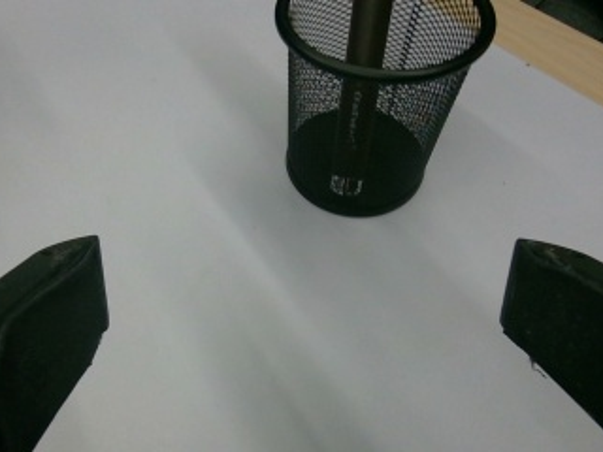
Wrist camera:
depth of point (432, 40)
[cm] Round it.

~20 cm

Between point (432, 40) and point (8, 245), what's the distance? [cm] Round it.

~25 cm

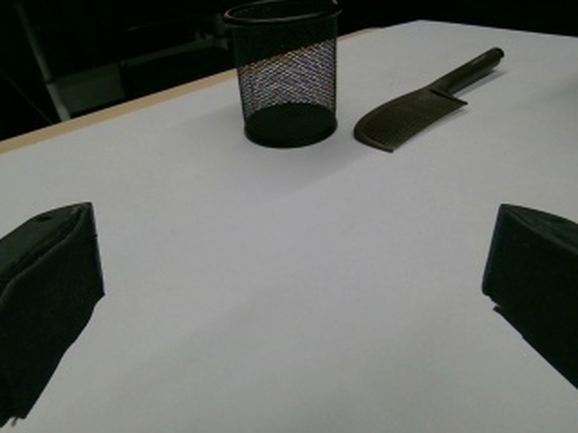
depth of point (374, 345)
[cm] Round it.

~18 cm

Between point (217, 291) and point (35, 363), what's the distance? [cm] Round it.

~14 cm

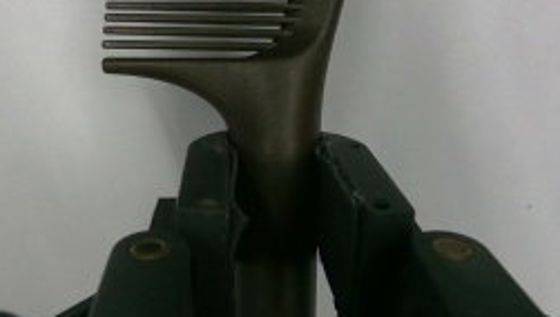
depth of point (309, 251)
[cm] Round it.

~9 cm

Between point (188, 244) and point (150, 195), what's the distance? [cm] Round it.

~6 cm

